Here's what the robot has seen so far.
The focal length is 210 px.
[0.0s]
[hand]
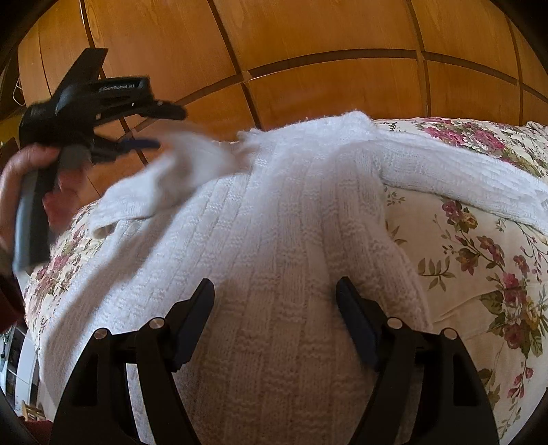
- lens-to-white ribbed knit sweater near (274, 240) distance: 147 millimetres
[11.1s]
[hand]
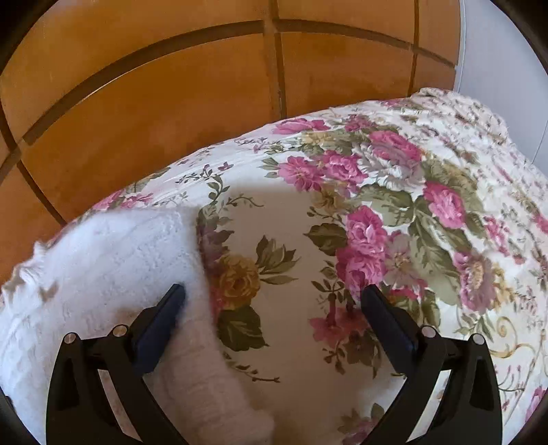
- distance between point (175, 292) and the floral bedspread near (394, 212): 152 millimetres
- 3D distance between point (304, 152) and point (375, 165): 66 millimetres
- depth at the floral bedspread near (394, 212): 139 millimetres
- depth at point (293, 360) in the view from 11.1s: 87 millimetres
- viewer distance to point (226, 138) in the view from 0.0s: 499 millimetres
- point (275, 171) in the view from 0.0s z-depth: 214 millimetres
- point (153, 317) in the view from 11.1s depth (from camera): 78 millimetres
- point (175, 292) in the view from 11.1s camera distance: 97 millimetres
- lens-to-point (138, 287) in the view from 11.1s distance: 109 millimetres
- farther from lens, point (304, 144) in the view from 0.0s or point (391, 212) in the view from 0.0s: point (304, 144) in the view from 0.0s
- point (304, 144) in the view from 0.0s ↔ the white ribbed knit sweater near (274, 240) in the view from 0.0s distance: 147 millimetres
